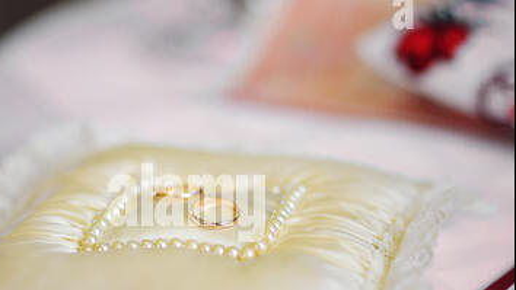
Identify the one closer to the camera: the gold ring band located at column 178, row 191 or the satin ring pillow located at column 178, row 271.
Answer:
satin ring pillow
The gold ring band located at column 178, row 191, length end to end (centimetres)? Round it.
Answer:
2
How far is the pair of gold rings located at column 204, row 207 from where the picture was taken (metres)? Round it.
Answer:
0.38
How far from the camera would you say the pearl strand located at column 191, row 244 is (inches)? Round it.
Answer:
14
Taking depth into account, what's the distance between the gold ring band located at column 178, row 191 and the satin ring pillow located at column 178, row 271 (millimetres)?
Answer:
63
